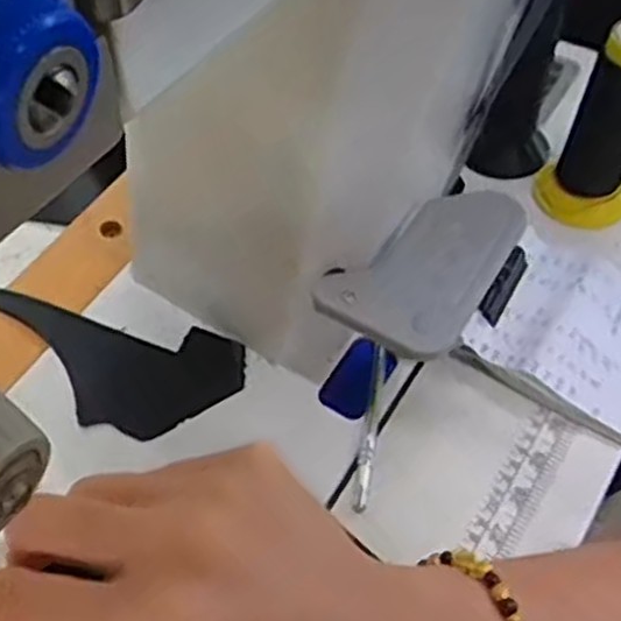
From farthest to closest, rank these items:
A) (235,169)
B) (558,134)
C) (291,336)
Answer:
(558,134), (291,336), (235,169)

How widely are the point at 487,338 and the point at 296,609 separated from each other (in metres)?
0.331

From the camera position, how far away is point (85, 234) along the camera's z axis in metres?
0.537

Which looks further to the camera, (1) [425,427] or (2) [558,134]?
(2) [558,134]

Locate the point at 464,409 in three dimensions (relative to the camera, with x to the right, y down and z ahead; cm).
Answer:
(8.9, 5.8, 49.9)

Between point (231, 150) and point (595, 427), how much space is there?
0.838ft

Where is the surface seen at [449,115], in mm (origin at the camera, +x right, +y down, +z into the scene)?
(74, -104, 474)

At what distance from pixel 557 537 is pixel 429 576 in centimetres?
23.1

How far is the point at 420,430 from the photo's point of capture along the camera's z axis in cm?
48.1

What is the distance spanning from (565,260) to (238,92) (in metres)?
0.284

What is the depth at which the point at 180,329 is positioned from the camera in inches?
19.73

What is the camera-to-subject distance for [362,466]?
1.522 ft

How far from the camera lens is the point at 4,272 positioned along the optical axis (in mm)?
559

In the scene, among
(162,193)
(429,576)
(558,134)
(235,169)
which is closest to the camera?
(429,576)

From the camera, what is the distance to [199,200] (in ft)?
1.423

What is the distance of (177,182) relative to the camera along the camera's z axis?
1.413ft

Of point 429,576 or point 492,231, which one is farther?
point 492,231

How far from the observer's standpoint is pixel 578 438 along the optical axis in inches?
19.05

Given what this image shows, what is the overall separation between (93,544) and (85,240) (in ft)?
1.192

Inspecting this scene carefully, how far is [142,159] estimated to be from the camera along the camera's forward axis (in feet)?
1.415

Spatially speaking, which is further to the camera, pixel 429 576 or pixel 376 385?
pixel 376 385

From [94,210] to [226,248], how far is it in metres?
0.136

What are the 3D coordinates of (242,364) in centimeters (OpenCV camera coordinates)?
(-4.0, 3.2, 49.8)
